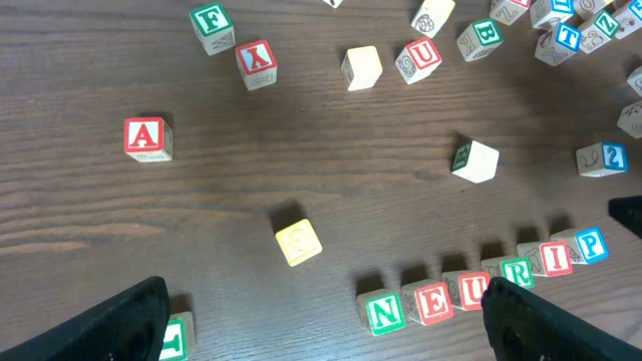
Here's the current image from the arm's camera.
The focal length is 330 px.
Treating the picture as a map oriented with south at the top, which is further south: the pale cube at column 477, row 156 or the yellow-faced cube at column 299, row 244?
(A) the yellow-faced cube (B) the pale cube
B
In the camera's view, which way would the yellow-faced cube at column 299, row 244 need to slide to line up with the pale cube at column 477, row 156: right or left?
(A) right (B) left
A
If the yellow-faced cube at column 299, row 244 were slid straight toward the pale cube at column 477, row 156, would it move right or left across the image?
(A) left (B) right
B
